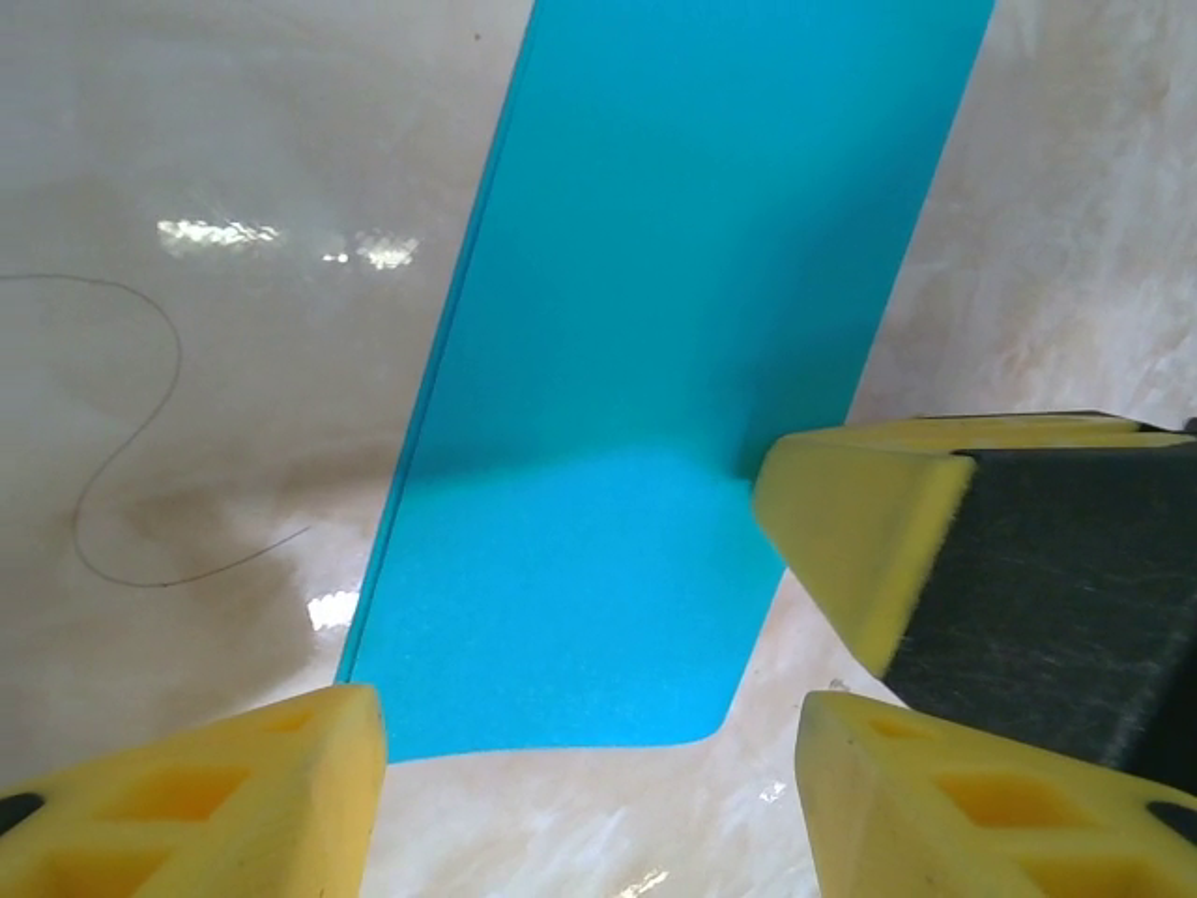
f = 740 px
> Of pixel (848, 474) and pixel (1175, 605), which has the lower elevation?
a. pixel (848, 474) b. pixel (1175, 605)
a
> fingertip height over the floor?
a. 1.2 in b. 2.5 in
a
